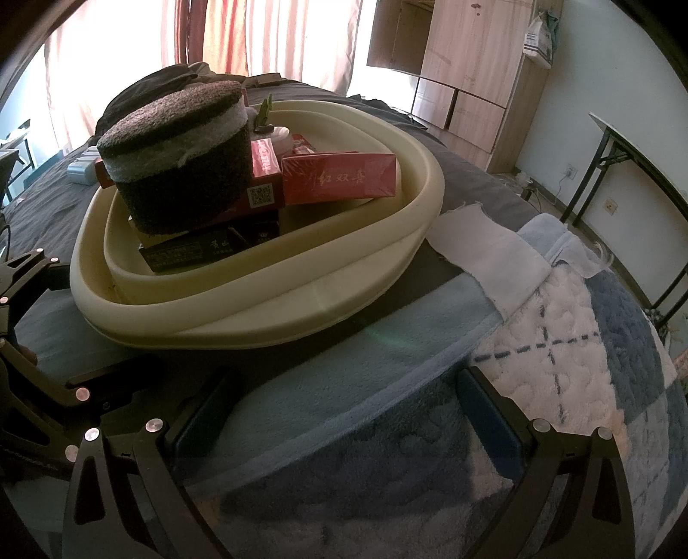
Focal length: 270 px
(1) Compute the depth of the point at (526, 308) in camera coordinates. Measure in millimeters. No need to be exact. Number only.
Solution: 117
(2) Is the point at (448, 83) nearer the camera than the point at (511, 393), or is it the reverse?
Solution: point at (511, 393)
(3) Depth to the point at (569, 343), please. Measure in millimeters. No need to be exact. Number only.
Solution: 104
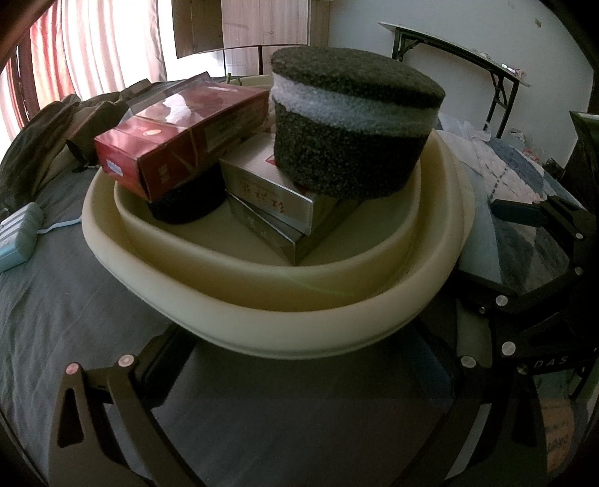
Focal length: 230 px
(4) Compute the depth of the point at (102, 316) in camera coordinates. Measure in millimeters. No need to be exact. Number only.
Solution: 103
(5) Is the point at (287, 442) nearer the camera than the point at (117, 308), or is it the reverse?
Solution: point at (287, 442)
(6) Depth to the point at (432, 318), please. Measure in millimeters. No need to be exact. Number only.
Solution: 107
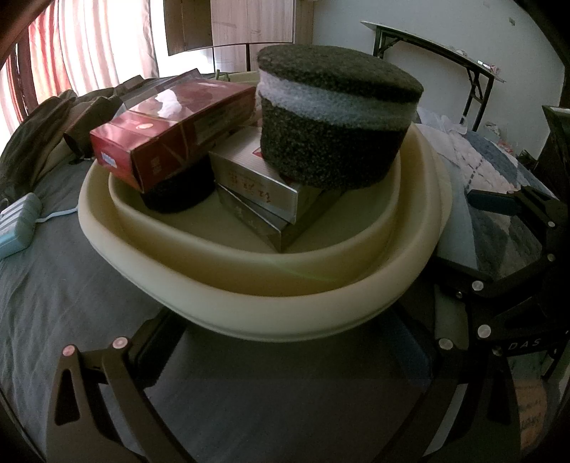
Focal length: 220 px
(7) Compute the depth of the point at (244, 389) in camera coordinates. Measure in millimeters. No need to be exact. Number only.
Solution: 85
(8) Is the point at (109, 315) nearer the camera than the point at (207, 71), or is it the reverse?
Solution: point at (109, 315)
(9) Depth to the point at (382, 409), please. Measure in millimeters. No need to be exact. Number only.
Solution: 74
